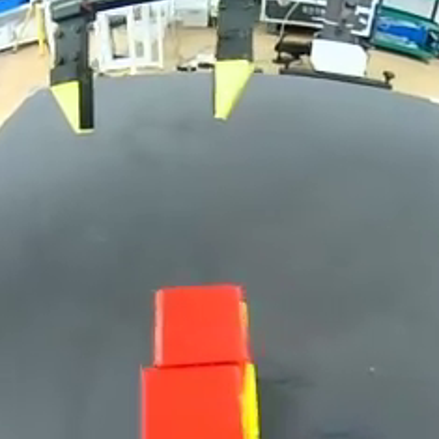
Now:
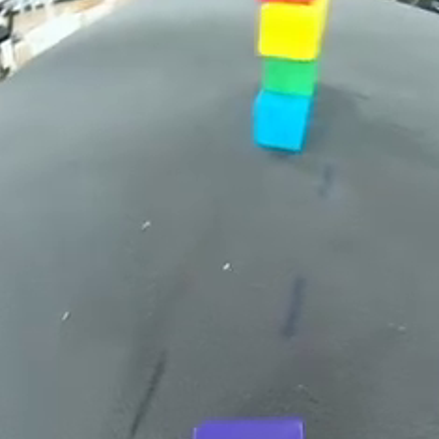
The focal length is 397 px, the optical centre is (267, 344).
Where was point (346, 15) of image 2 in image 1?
[237, 140]
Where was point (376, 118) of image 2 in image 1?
[320, 427]
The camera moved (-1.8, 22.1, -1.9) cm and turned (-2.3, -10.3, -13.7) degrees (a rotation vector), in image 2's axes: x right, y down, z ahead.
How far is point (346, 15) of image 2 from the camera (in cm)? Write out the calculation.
Same point in image 1: (237, 140)
Lens distortion: too large to triangulate
Depth ≈ 39.3 cm
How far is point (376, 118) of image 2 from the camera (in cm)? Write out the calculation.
Same point in image 1: (320, 427)
Lens distortion: too large to triangulate
Depth ≈ 25.1 cm
